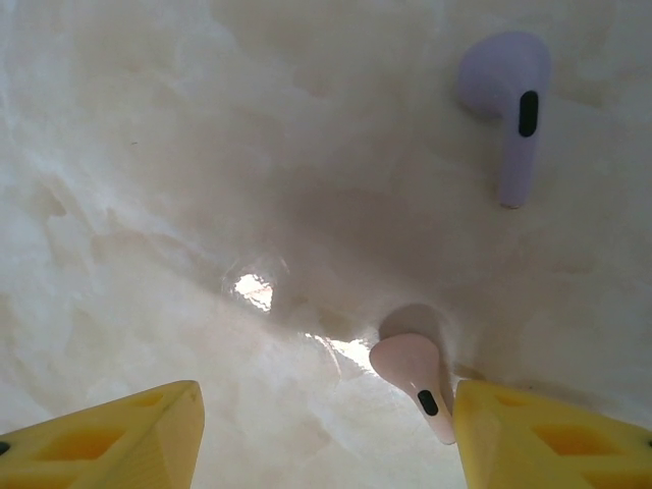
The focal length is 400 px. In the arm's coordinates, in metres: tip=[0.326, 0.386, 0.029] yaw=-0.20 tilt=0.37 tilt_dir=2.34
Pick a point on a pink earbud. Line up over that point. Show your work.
Pink earbud: pixel (413, 380)
Going straight down, the gripper lands at: (347, 362)
Offset right in the picture ≈ 0.018 m
Offset up in the picture ≈ 0.003 m
Picture right, in the arm's axes = (cos(yaw), sin(yaw)) = (cos(-0.20), sin(-0.20)) = (0.980, -0.199)
Picture up, in the arm's axes = (-sin(yaw), cos(yaw)) = (0.199, 0.980)
Move = offset right × picture right + offset up × picture up = 0.018 × (0.980, -0.199) + 0.003 × (0.199, 0.980) = (0.018, -0.001) m
Target = tip + move = (0.326, 0.386) + (0.018, -0.001) = (0.344, 0.385) m
Distance to move = √(0.018² + (-0.001)²) = 0.018 m
Lined up to begin with (within 0.02 m)? 0.018 < 0.02, so yes
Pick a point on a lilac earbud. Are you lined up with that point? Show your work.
Lilac earbud: pixel (509, 97)
Going straight down, the gripper lands at: (347, 362)
Offset right in the picture ≈ 0.033 m
Offset up in the picture ≈ 0.066 m
Picture right, in the arm's axes = (cos(yaw), sin(yaw)) = (cos(-0.20), sin(-0.20)) = (0.980, -0.199)
Picture up, in the arm's axes = (-sin(yaw), cos(yaw)) = (0.199, 0.980)
Move = offset right × picture right + offset up × picture up = 0.033 × (0.980, -0.199) + 0.066 × (0.199, 0.980) = (0.045, 0.058) m
Target = tip + move = (0.326, 0.386) + (0.045, 0.058) = (0.371, 0.444) m
Distance to move = √(0.045² + 0.058²) = 0.073 m
Lined up (within 0.02 m)? 0.073 ≥ 0.02, so no
